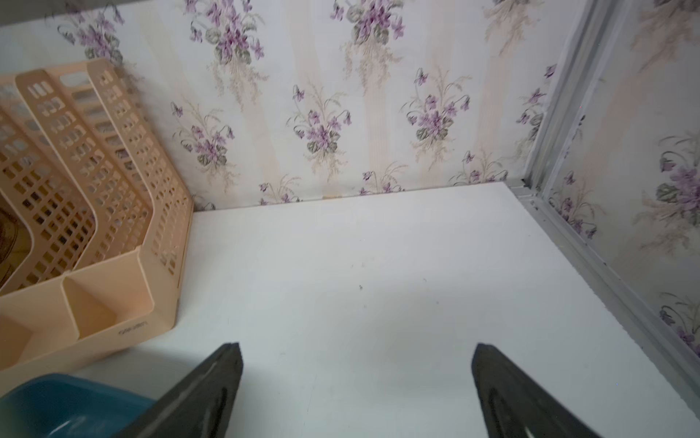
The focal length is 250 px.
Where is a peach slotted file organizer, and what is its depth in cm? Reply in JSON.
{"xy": [96, 192], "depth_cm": 39.5}
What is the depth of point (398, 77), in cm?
44.3
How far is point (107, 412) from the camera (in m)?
0.270
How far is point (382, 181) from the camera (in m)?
0.555
